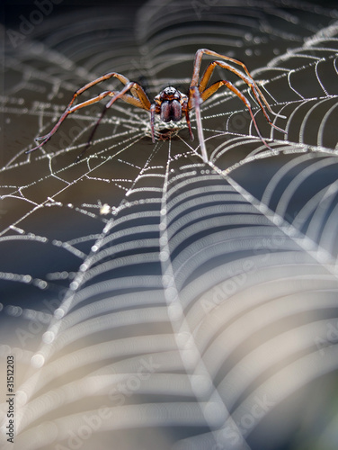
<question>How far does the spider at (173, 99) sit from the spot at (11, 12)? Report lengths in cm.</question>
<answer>roughly 4.1 centimeters</answer>
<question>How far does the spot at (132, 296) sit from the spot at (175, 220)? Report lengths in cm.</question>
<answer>roughly 1.1 centimeters</answer>
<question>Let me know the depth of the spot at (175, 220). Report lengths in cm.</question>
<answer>roughly 7.1 centimeters</answer>
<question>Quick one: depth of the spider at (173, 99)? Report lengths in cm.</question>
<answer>roughly 8.2 centimeters</answer>
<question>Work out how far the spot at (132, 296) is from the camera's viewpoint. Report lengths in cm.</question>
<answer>roughly 6.5 centimeters</answer>
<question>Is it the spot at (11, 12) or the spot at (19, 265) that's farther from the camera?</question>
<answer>the spot at (11, 12)</answer>
